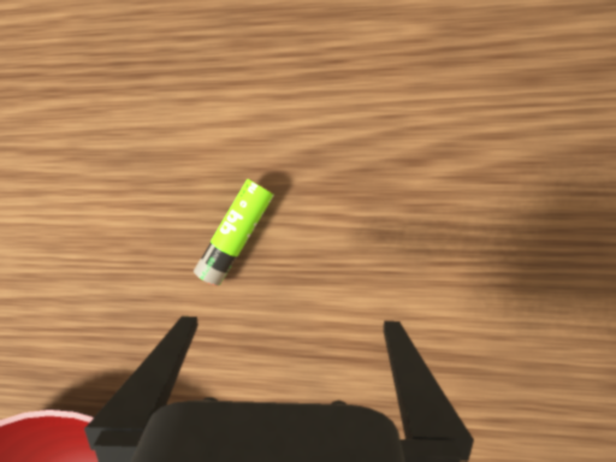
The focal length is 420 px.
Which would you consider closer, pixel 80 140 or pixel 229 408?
pixel 229 408

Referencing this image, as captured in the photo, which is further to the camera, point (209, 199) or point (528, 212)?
point (209, 199)

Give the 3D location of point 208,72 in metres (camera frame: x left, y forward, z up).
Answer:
(0.063, 0.265, 0.101)

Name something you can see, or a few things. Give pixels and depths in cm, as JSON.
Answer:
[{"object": "battery", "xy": [232, 232], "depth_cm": 24.3}]

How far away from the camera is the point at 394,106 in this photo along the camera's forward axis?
0.815 ft

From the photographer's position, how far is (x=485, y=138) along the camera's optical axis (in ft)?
0.791

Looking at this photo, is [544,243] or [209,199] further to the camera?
[209,199]

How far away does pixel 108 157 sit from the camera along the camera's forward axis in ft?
0.899

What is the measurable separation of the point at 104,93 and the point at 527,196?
273 mm

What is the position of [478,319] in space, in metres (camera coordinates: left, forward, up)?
(-0.099, 0.241, -0.051)

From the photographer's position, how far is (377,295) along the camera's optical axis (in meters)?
0.249

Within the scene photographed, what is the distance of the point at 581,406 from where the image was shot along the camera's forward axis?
0.763 ft

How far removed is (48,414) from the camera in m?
0.236

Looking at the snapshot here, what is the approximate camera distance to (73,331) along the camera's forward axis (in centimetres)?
27.6

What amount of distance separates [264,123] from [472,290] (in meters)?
0.161

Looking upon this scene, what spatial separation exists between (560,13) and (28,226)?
35.7cm

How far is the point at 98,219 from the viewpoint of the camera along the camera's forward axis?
27.5 cm

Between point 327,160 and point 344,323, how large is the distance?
0.099 metres
